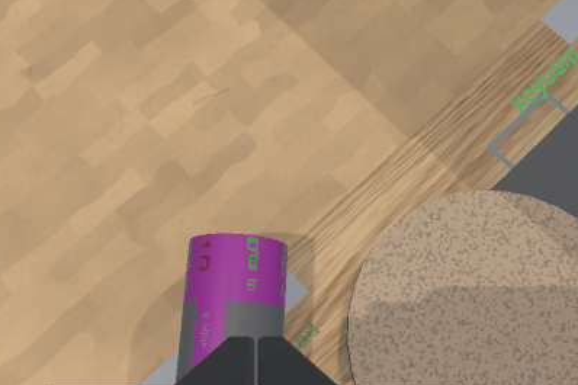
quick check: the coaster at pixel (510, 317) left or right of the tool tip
right
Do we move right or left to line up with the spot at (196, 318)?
left
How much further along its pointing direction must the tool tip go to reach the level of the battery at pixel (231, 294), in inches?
approximately 2.1 in
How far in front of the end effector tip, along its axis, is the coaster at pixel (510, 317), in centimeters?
approximately 7.8 cm
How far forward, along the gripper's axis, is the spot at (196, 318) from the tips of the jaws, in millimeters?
approximately 56 mm
